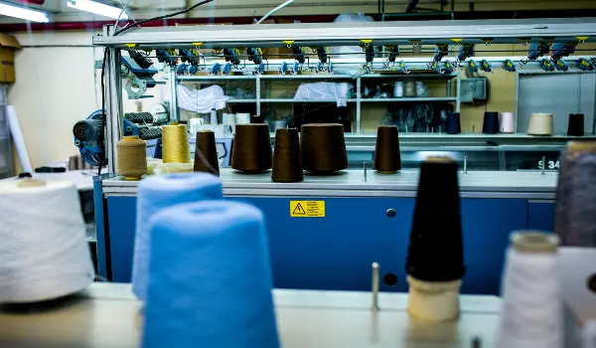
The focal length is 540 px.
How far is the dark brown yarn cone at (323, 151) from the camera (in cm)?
215.0
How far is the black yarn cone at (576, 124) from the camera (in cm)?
515.6
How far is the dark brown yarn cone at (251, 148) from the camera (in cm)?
220.9
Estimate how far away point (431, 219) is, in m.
0.829
